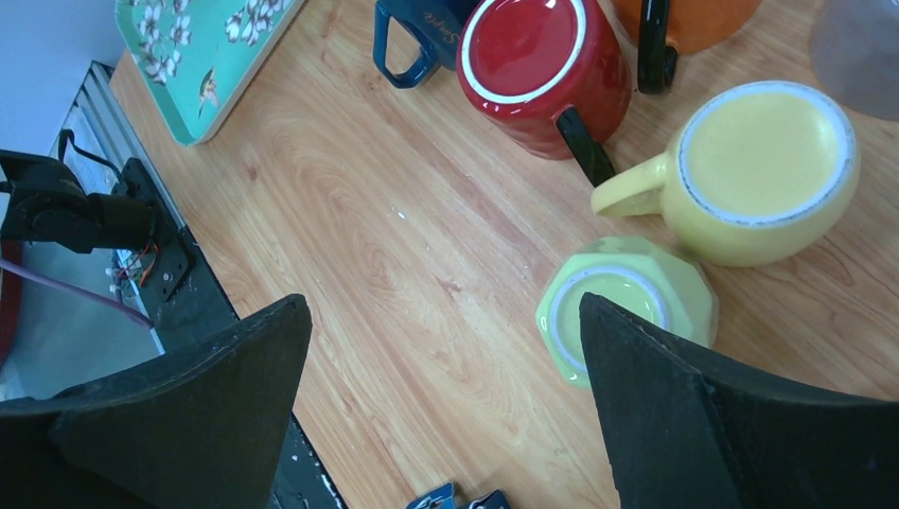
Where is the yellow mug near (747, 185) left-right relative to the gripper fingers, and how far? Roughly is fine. 5 inches right.
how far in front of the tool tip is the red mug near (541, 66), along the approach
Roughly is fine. Roughly 6 inches ahead of the tips.
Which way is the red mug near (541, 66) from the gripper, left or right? I'd say right.
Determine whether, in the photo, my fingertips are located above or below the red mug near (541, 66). In the photo, the fingertips are below the red mug near (541, 66).
